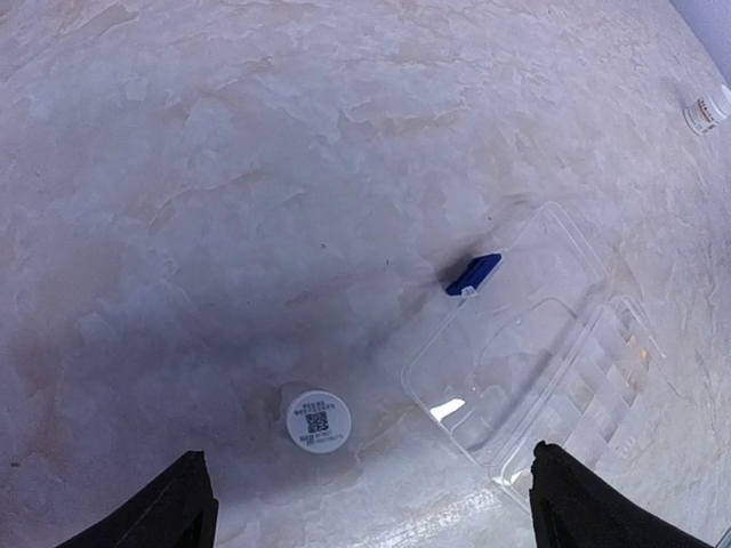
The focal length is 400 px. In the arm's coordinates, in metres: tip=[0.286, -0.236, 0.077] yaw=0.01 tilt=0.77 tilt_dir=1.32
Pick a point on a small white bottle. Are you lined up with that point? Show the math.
Small white bottle: at (697, 114)
Spot straight below the gripper: (334, 444)
Gap right in the image ≈ 0.363 m
Gap up in the image ≈ 0.253 m
Image right, in the arm's axes = (cos(yaw), sin(yaw)) = (cos(0.01), sin(0.01)) = (1.000, 0.010)
Image up, in the arm's axes = (-sin(yaw), cos(yaw)) = (-0.010, 1.000)
Move = gap right × image right + gap up × image up = 0.363 × (1.000, 0.010) + 0.253 × (-0.010, 1.000) = (0.360, 0.257) m
New position = tip + move = (0.286, -0.236) + (0.360, 0.257) = (0.646, 0.021) m
Length of the move = √(0.360² + 0.257²) = 0.442 m
Lined up (within 0.02 m)? 0.442 ≥ 0.02, so no
